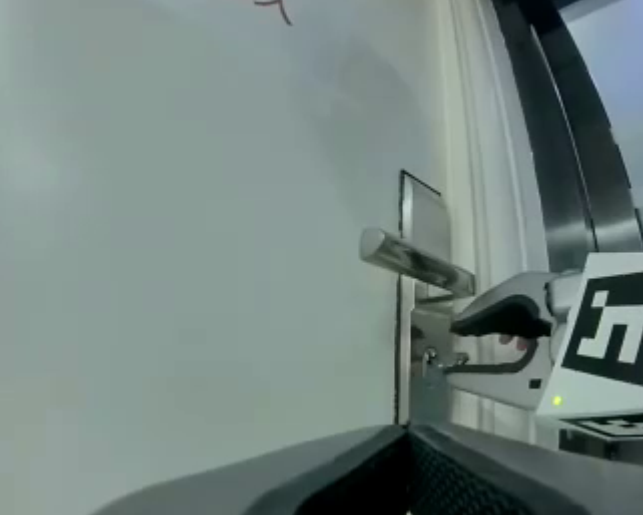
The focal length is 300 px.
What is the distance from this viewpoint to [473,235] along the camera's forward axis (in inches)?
12.50

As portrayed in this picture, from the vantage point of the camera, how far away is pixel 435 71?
0.41 meters

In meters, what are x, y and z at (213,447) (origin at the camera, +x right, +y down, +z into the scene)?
(-0.067, 0.107, 0.159)

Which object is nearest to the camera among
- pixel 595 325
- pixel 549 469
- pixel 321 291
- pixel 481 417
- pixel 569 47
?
pixel 549 469

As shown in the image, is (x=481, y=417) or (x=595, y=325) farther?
(x=481, y=417)

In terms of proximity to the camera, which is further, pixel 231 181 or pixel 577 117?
pixel 577 117

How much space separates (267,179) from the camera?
0.730ft

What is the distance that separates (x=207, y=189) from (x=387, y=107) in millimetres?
228

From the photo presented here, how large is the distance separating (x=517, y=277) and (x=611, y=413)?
0.15m

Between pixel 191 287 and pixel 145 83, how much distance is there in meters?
0.14

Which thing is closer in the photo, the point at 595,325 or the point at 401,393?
the point at 595,325

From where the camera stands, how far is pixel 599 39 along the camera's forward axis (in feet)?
1.75

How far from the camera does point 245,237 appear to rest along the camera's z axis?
0.670 feet

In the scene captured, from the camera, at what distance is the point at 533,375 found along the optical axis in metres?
0.15

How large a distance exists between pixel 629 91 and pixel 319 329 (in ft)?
2.97

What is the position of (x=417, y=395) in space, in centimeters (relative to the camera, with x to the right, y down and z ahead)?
(8.2, 12.5, 24.6)

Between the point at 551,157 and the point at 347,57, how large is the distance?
0.53 meters

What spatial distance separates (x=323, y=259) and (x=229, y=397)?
11.7 centimetres

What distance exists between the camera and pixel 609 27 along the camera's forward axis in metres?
0.51

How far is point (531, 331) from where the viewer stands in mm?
195

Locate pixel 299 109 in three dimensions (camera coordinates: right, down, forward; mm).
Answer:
(-22, -126, 252)

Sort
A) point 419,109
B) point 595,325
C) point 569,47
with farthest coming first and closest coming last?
point 569,47 → point 419,109 → point 595,325

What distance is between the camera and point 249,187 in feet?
0.70
